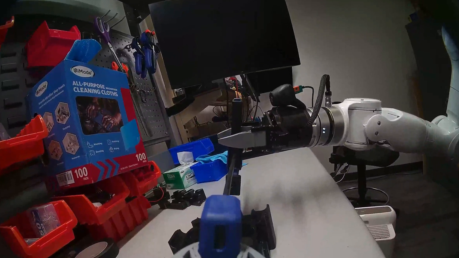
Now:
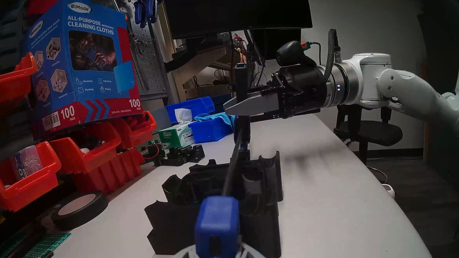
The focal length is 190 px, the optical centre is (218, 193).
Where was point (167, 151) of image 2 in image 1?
[171, 192]
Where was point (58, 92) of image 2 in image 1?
[71, 153]
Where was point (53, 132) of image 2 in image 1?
[67, 188]
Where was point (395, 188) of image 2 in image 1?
[398, 206]
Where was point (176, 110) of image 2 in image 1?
[178, 154]
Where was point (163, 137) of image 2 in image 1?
[167, 179]
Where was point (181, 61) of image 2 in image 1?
[181, 107]
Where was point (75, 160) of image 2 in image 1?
[90, 214]
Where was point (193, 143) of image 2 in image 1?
[195, 183]
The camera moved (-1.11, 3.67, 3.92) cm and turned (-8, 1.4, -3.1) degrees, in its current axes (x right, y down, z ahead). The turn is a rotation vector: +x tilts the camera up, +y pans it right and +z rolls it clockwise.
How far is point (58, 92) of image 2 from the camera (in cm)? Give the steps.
In image 1: (71, 153)
Lens distortion: too large to triangulate
Depth ≈ 26.5 cm
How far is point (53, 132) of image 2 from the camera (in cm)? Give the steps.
In image 1: (67, 188)
Lens distortion: too large to triangulate
Depth ≈ 30.0 cm
